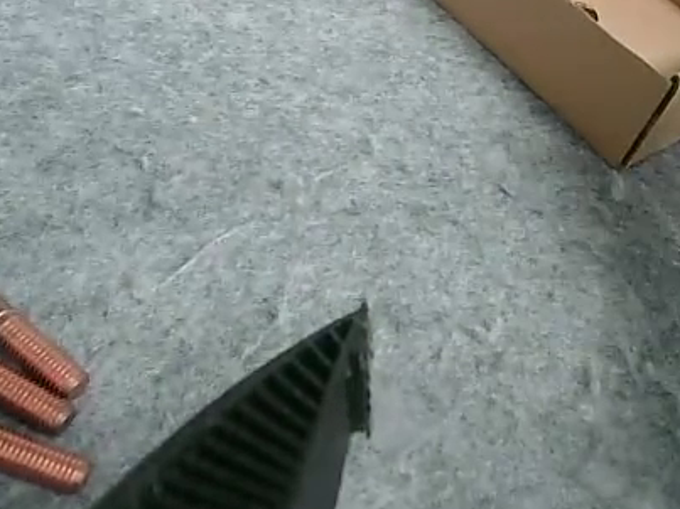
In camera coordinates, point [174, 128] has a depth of 29.4 centimetres.
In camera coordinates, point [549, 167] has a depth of 32.3 centimetres.
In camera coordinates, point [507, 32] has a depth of 35.3 centimetres.
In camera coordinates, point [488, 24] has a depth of 36.1 centimetres.
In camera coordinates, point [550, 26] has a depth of 33.0 centimetres.
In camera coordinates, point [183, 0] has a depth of 34.4 centimetres.
